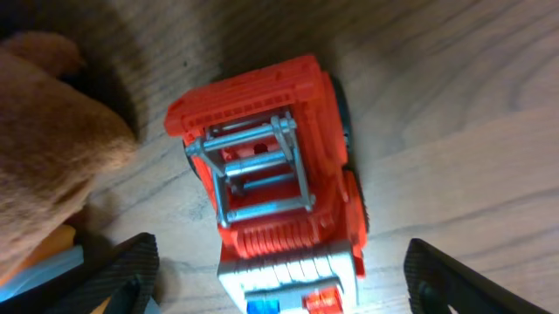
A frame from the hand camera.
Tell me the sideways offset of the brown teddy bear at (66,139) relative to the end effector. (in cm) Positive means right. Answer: -7.4
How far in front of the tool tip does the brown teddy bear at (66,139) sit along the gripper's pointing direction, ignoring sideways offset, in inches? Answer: 0.8
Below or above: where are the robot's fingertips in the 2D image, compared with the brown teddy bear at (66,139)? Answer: below
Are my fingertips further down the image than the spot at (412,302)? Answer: no
